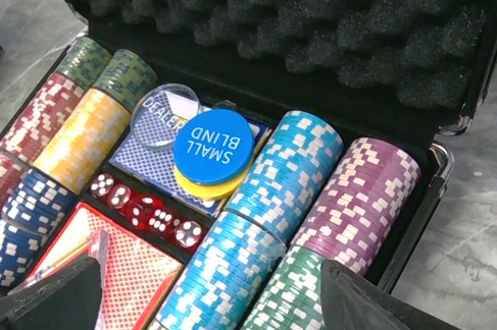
Input: Along the approach axis only, how far from the fingertips to the blue disc seen at (x=212, y=149)? I need it in m.
Output: 0.116 m
